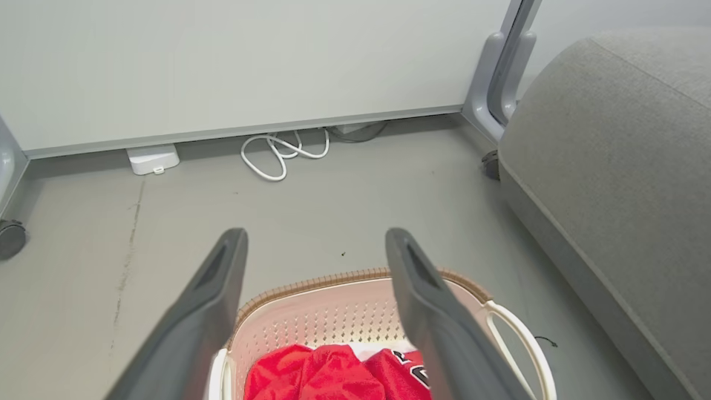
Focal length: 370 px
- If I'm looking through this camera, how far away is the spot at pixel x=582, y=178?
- 49.5 cm.
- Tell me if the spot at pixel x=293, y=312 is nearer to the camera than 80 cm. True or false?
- True.
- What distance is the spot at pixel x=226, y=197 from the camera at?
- 67.8 cm.
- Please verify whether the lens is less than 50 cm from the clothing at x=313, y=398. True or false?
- True.
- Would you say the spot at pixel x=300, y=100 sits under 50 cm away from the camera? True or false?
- False.
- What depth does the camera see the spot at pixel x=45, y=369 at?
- 42.1 cm.
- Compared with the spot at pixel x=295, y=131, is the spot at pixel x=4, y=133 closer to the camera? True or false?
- True.
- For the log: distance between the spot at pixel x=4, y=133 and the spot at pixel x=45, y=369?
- 41.8 cm.
